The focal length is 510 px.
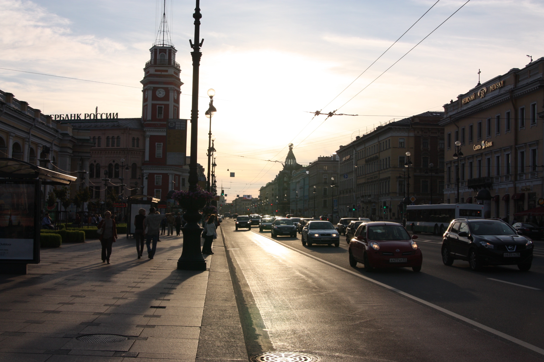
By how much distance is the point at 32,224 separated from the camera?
11.8 m

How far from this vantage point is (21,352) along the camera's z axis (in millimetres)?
5484

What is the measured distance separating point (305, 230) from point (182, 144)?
44.6ft

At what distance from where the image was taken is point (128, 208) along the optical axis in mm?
32500

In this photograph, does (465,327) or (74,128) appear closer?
(465,327)

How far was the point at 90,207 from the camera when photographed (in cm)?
5156

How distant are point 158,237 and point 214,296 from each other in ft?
31.7

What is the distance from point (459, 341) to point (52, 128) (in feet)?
179

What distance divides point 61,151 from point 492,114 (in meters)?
48.7

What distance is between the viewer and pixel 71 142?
59500 mm

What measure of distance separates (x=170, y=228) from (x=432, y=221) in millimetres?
24512

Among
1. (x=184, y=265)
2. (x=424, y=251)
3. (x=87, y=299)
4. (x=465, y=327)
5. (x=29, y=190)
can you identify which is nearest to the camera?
(x=465, y=327)

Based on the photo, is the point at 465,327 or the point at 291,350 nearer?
the point at 291,350

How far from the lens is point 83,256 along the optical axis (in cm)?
1784

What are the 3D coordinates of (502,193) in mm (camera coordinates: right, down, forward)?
(24440, 1352, 53594)

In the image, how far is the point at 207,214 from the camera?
3909cm

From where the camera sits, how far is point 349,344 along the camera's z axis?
662cm

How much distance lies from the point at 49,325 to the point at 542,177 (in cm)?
4853

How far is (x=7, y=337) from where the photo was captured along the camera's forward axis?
6.10 m

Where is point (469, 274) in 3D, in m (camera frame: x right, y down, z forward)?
(5.56, 2.64, 14.28)

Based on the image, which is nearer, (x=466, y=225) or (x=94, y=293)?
(x=94, y=293)

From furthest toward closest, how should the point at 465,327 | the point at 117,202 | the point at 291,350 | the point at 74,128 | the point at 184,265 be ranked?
the point at 74,128 → the point at 117,202 → the point at 184,265 → the point at 465,327 → the point at 291,350

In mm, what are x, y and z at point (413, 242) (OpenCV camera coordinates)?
(4226, 1851, 15133)
